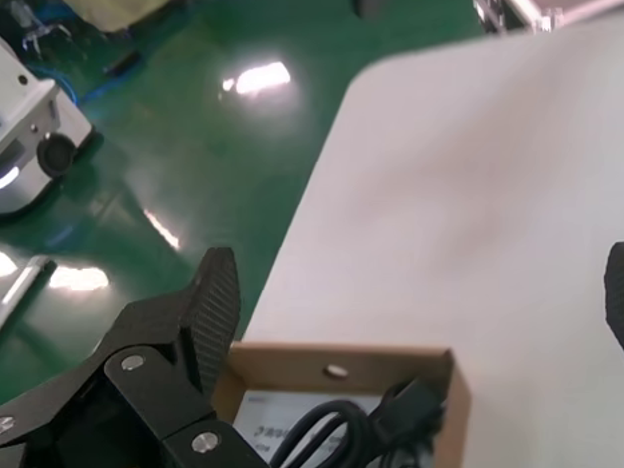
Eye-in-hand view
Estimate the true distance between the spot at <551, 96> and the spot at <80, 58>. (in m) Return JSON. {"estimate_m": 3.58}
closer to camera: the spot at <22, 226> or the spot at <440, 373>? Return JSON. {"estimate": "spot at <440, 373>"}
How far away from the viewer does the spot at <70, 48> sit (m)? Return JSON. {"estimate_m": 3.76}
